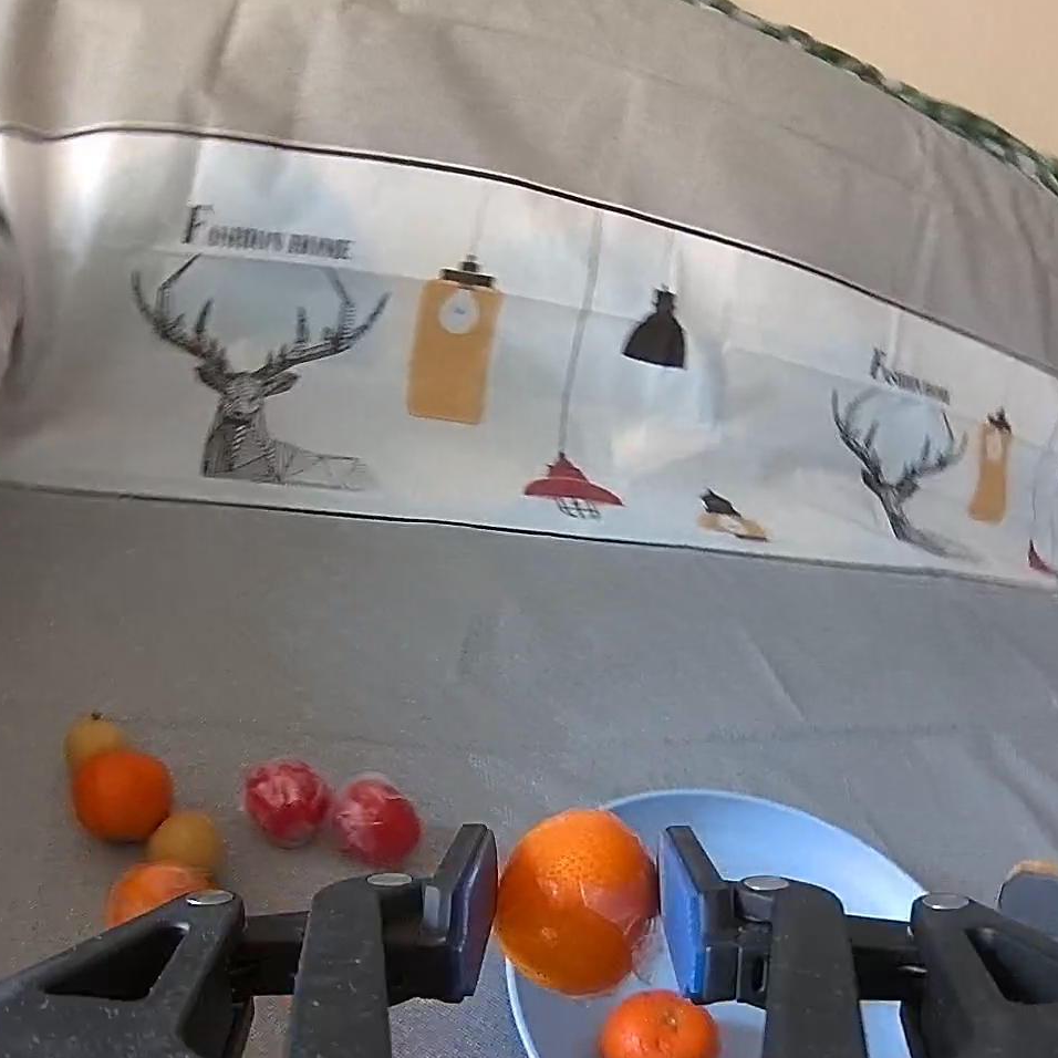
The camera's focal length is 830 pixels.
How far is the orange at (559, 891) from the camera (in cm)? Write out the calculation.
Physical size ≈ 2.7 cm
Edges: (505, 868), (646, 930)
Size in the image = √((646 − 505)² + (930 − 868)²) = 154 px
Depth = focal length × physical size / size in the image = 830 × 2.7 / 154 = 14.6 cm
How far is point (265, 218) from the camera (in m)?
0.504
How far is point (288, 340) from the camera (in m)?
0.549
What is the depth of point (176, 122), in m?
0.440
